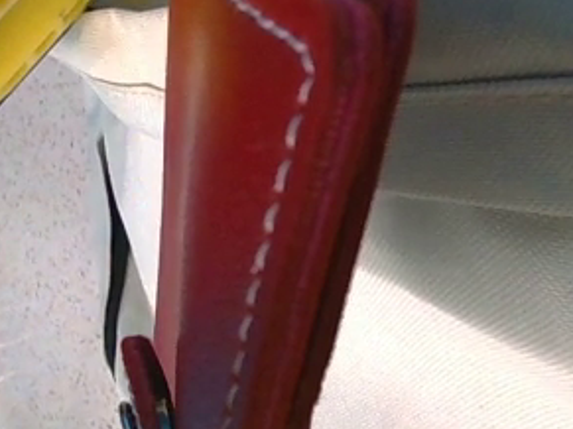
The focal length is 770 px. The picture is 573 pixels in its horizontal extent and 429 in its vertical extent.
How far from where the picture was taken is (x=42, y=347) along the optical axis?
1.687ft

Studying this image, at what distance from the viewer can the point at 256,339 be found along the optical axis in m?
0.06

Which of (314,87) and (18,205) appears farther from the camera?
(18,205)

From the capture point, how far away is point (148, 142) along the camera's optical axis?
9.10 inches

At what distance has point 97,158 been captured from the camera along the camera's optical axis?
0.40 m

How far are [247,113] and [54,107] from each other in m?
0.39

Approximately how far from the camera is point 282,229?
56 millimetres

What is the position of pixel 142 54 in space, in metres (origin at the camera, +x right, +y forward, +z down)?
(-0.036, 0.188, -0.039)

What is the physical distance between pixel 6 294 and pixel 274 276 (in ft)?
1.77

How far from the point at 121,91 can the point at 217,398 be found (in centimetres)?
16.0

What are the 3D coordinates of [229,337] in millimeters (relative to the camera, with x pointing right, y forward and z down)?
(-5, 64, 10)

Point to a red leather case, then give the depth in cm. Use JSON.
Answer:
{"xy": [260, 268], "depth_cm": 5.9}

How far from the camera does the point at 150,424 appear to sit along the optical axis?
83 mm

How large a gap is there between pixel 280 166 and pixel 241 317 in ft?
0.04

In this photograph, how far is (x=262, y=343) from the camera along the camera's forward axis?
0.06 m

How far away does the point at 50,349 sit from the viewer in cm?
50.5

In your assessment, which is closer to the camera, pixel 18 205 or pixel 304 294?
pixel 304 294
